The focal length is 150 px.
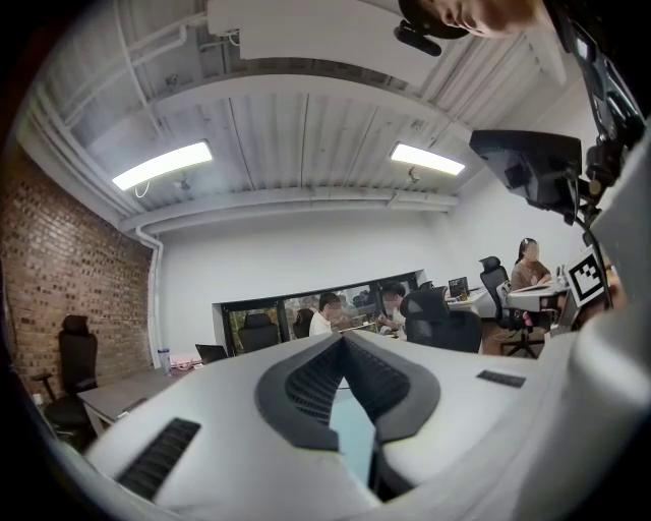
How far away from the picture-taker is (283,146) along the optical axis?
1430 millimetres

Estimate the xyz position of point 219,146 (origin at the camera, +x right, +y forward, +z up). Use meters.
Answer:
(-1.179, 1.177, 1.169)

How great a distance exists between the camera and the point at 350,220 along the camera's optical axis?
245.3cm

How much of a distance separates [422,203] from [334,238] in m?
1.529

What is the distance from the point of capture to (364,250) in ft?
7.692

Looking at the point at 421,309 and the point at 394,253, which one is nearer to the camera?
the point at 421,309

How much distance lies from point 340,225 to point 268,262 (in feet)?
3.993

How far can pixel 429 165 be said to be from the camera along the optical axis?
131.4 centimetres

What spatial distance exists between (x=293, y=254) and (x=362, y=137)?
1725 millimetres

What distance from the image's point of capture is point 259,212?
1.702 m

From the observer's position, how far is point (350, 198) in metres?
1.790

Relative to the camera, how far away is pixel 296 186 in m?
2.105

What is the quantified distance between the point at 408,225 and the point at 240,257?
287.9cm

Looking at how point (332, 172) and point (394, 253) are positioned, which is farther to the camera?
point (394, 253)

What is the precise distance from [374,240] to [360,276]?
65.7 cm

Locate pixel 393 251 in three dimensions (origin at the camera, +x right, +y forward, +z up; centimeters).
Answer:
(101.8, 244.6, 9.3)

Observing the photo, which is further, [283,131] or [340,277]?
[340,277]

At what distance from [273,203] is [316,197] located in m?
0.535

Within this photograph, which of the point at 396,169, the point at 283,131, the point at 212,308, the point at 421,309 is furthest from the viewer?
the point at 396,169

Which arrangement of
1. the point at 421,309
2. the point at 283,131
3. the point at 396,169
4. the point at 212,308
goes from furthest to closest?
the point at 396,169 > the point at 212,308 > the point at 283,131 > the point at 421,309

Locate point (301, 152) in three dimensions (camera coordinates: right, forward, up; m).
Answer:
(-0.353, 1.565, 1.230)

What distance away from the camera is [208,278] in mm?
1736

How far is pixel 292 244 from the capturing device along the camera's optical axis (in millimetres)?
2138
